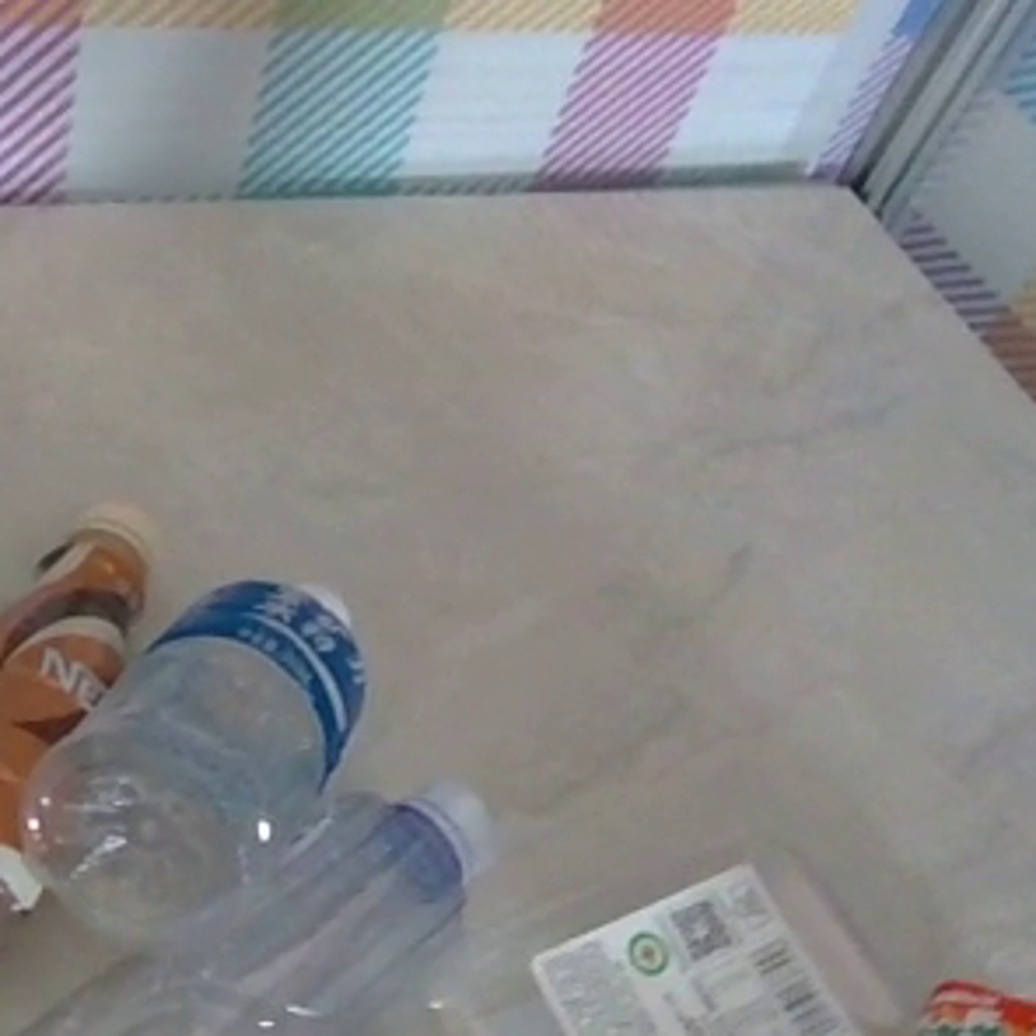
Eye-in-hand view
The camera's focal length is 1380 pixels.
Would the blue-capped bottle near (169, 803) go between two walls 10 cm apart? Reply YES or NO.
YES
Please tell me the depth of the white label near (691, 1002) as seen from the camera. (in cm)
About 39.0 cm from the camera.
